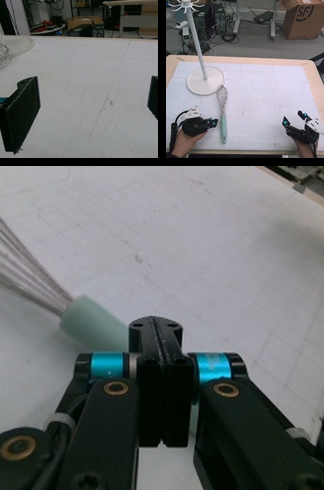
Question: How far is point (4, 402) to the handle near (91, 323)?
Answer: approx 0.054 m

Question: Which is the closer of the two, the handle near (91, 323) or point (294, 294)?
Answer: The handle near (91, 323) is nearer.

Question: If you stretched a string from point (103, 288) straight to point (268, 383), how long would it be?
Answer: It's about 0.123 m.

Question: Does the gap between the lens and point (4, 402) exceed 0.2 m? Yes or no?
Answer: No.

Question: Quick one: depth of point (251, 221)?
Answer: Roughly 0.352 m.

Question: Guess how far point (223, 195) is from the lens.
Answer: Roughly 0.372 m from the viewpoint.

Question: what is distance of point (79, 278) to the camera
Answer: Point (79, 278) sits about 0.188 m away.

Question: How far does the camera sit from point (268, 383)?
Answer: Maybe 0.197 m.

